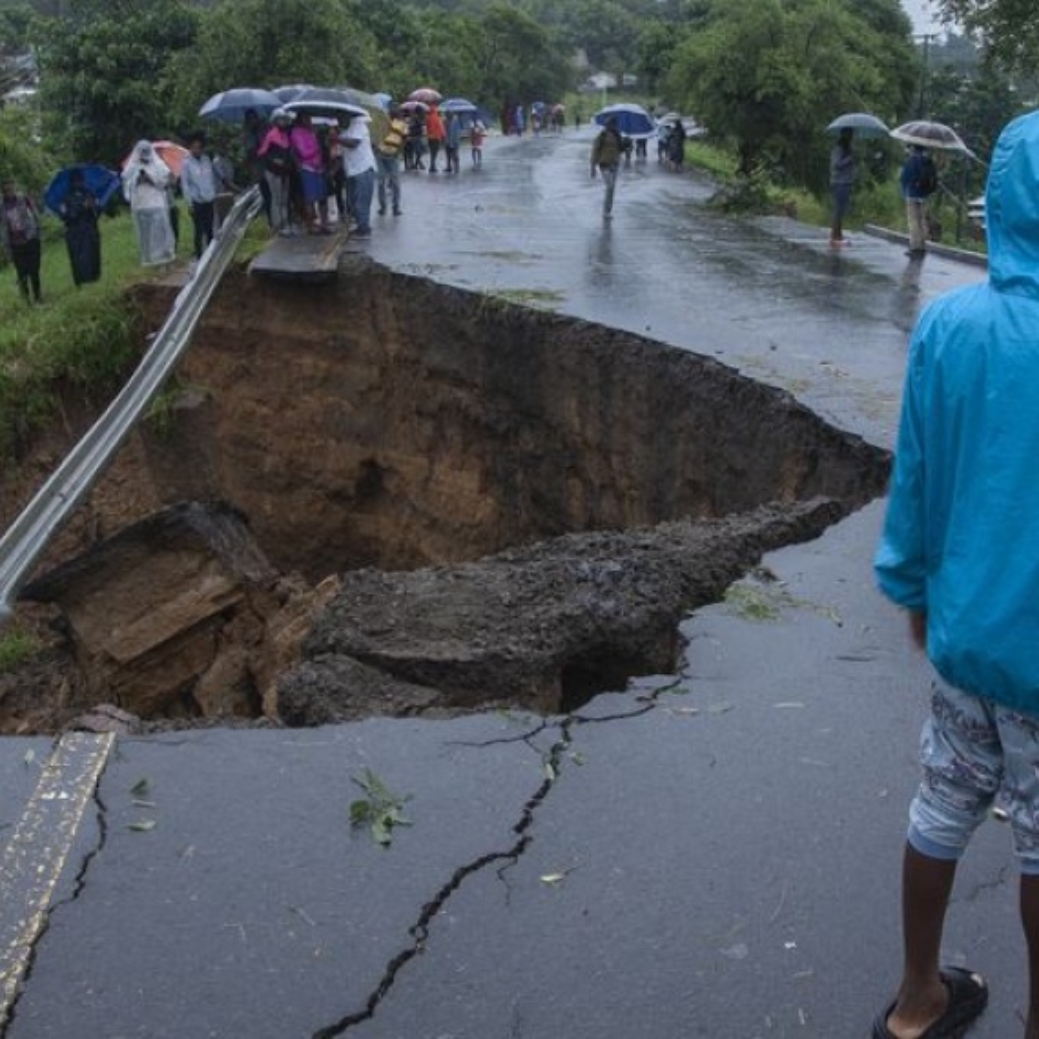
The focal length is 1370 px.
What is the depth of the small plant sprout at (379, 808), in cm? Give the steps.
Edge pixels: (351, 777), (409, 825)
Physical size ≈ 22.1 cm
Size in pixels = √((409 - 351)² + (825 - 777)²) = 75 px
Distance = focal length × physical size / size in pixels = 1370 × 22.1 / 75 = 403.7 cm
